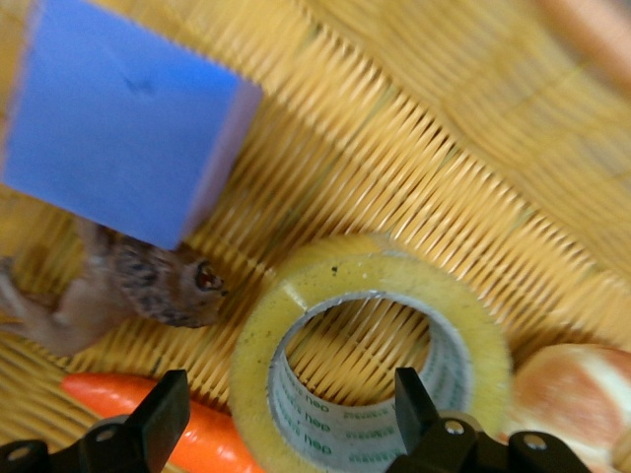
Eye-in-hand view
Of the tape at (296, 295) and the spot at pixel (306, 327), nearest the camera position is the tape at (296, 295).
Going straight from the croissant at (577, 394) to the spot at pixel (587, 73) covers thirteen centimetres.
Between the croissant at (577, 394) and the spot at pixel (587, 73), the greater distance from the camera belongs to the croissant at (577, 394).
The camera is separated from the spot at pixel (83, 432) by nineteen centimetres.
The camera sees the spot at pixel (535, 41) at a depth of eleven centimetres.
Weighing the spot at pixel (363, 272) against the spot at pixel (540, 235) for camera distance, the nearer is the spot at pixel (363, 272).
